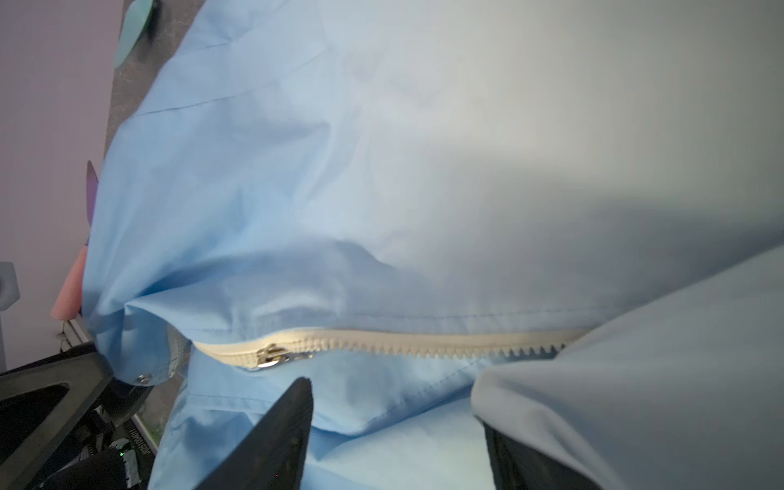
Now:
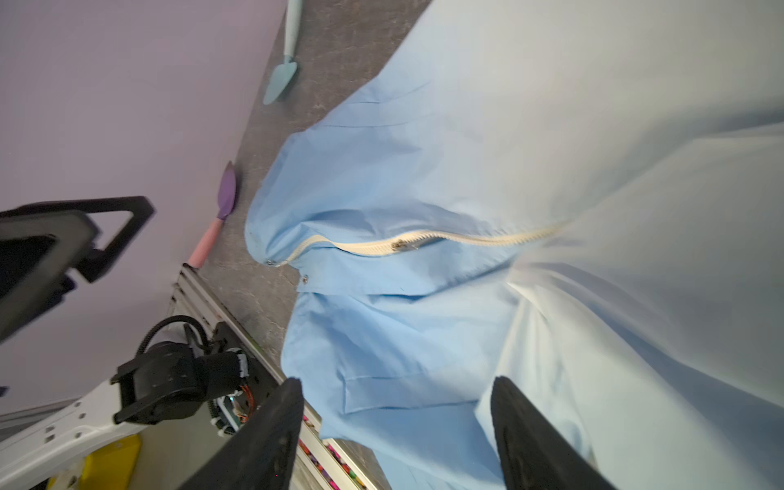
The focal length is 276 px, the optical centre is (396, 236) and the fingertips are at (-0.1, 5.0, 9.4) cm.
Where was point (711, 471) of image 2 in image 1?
out of view
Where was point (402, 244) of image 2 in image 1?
[280, 351]
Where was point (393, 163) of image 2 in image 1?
[274, 164]
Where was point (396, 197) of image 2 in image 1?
[287, 229]
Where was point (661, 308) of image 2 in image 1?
out of view
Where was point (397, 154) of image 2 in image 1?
[280, 144]
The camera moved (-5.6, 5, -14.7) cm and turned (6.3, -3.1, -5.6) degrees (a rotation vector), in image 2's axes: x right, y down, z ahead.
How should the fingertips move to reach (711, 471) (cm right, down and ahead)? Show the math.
Match in image 1: out of view, so can't triangulate
Depth by eye ≈ 11.7 cm
Right of the camera ≈ 13.4 cm
Down from the camera ≈ 9.4 cm
Offset = (right, down, depth) − fingertips = (13.4, 9.4, 11.7) − (-0.1, 5.0, 9.4) = (13.5, 4.4, 2.3) cm
Between the fingers? no
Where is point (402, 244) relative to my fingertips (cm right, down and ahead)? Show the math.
Match in image 1: (280, 351)
Lens distortion: small
Corrected for the turn = (280, 351) rotated by (-6.3, 3.1, 5.6) degrees = (279, 373)
Disparity in y = 373 − 244 = 129 px
Pixels from centre = 373 − 236 = 137 px
Depth = (focal length × move down − pixels from centre × move ahead) ÷ disparity = (276 × 5 − 137 × (-14.7)) ÷ 129 = (1380 − (-2013.9)) ÷ 129 = 3393.9 ÷ 129 = 26.3 cm
Right of the camera = (x − centre x) × depth ÷ focal length = (402 − 396) × 26.3 ÷ 276 = 0.6 cm
Down from the camera = (y − centre y) × depth ÷ focal length = (244 − 236) × 26.3 ÷ 276 = 0.8 cm
Offset = (right, down, depth) − fingertips = (0.6, 0.8, 26.3) − (-0.1, 5.0, 9.4) = (0.7, -4.2, 16.9) cm
Between the fingers? no
